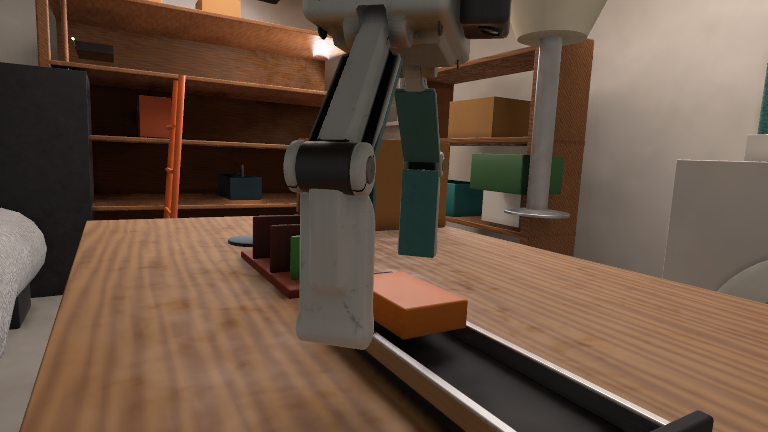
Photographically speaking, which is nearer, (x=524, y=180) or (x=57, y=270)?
(x=524, y=180)

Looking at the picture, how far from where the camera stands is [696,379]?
32.6cm

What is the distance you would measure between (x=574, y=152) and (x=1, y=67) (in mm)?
3118

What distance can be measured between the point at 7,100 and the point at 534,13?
110.22 inches

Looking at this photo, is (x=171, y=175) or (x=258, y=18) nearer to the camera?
(x=171, y=175)

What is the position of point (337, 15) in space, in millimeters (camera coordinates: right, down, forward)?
(-18, -79, 181)

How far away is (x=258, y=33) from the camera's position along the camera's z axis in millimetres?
3548

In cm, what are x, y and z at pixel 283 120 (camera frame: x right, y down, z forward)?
(-95.3, -90.5, 437.5)

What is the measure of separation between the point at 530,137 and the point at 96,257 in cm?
199.7

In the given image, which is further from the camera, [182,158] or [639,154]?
[182,158]

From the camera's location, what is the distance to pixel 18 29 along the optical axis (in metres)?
3.432

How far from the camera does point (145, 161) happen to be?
3.836 meters

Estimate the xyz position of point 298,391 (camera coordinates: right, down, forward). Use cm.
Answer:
(-5.3, 10.9, 28.6)

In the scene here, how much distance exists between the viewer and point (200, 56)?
155.15 inches

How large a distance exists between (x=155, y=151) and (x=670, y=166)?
369.2 cm

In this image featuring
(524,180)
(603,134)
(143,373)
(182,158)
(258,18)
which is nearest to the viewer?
(143,373)

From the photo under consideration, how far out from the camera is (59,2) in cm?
297.7

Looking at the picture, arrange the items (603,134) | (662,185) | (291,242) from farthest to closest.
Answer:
1. (603,134)
2. (662,185)
3. (291,242)

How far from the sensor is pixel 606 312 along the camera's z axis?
46.6 centimetres

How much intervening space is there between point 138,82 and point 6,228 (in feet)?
5.065

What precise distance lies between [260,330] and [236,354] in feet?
0.155

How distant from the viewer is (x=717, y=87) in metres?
2.045

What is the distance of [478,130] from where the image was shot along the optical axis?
2581 mm
